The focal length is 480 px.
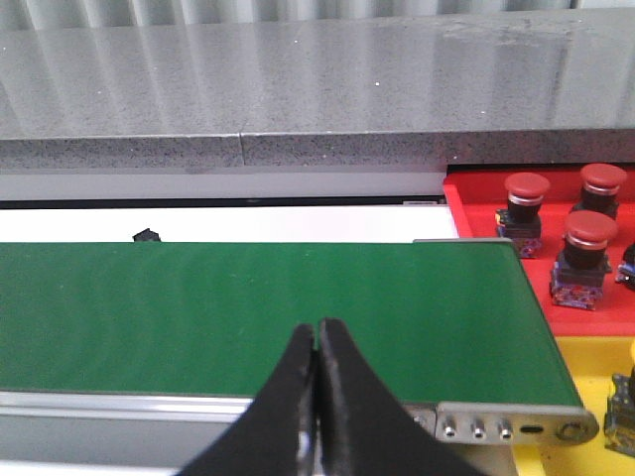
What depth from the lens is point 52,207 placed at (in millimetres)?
609

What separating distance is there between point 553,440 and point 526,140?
0.32m

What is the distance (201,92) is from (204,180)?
14.9 cm

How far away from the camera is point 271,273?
358 millimetres

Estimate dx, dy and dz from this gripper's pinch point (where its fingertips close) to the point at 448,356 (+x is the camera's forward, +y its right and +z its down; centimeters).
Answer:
(16.5, 7.3, 4.3)

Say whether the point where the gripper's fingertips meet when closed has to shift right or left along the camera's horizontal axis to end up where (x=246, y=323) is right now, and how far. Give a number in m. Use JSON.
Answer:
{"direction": "left", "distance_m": 0.049}

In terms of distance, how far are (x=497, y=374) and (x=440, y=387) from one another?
0.03 meters

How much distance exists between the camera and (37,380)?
0.936 ft

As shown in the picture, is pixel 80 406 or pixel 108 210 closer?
pixel 80 406

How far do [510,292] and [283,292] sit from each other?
0.15 meters

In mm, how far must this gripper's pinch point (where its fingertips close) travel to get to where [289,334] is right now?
192

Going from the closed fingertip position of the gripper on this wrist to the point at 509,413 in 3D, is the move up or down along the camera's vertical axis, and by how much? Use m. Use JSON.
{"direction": "down", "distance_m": 0.062}

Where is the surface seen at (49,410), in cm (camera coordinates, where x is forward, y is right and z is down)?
(28.2, -15.6, 10.5)

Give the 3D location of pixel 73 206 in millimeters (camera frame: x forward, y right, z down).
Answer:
(609, -307, -26)

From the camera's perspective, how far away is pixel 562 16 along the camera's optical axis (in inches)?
36.23

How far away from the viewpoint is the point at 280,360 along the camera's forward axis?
0.09 metres

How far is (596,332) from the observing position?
33.9cm

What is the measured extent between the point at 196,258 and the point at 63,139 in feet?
0.92

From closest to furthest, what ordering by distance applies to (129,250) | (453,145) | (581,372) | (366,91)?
(581,372) → (129,250) → (453,145) → (366,91)

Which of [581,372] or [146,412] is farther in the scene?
[581,372]

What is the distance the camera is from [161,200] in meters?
0.60

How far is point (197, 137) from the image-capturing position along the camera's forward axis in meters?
0.53

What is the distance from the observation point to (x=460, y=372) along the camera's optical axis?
0.893 feet

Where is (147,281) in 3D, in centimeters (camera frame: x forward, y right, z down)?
(35.8, -12.7, 3.9)

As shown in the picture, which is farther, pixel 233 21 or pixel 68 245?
pixel 233 21

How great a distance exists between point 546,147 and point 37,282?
1.554 feet

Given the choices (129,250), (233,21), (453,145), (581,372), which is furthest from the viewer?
(233,21)
